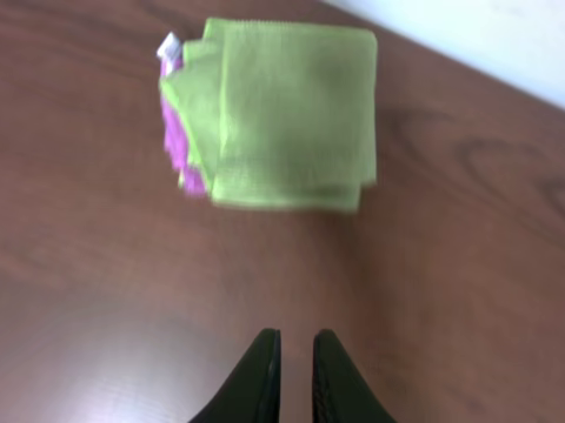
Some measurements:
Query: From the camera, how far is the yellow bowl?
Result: Can't see any yellow bowl.
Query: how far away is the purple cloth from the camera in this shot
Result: Approx. 32.4 cm.
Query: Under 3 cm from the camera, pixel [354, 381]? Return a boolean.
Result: False
